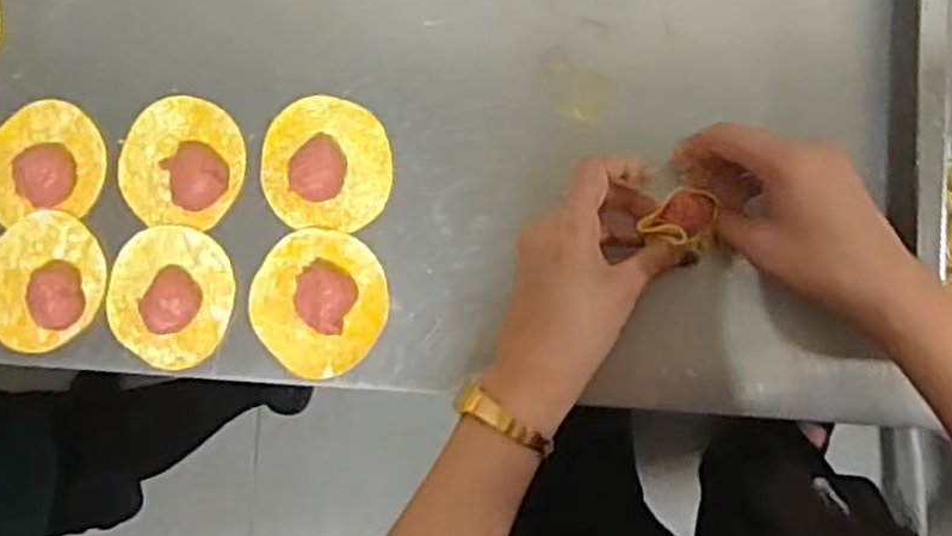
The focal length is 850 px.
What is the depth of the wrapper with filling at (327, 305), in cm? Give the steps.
Endpoints: (318, 229), (318, 381)
True size ≈ 9.0 cm
Apparent size = 381 - 229 = 152 px
Depth = focal length × true size / apparent size = 850 × 9.0 / 152 = 50.3 cm
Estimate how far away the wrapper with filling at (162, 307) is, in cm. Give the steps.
Endpoints: (173, 224), (173, 373)
True size ≈ 9.0 cm
Apparent size = 373 - 224 = 149 px
Depth = focal length × true size / apparent size = 850 × 9.0 / 149 = 51.3 cm
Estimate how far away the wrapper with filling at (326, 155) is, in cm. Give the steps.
Endpoints: (326, 95), (326, 229)
True size ≈ 8.1 cm
Apparent size = 229 - 95 = 134 px
Depth = focal length × true size / apparent size = 850 × 8.1 / 134 = 51.4 cm
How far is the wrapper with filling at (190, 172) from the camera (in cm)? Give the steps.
Endpoints: (186, 95), (187, 227)
True size ≈ 8.2 cm
Apparent size = √((187 - 186)² + (227 - 95)²) = 132 px
Depth = focal length × true size / apparent size = 850 × 8.2 / 132 = 52.8 cm
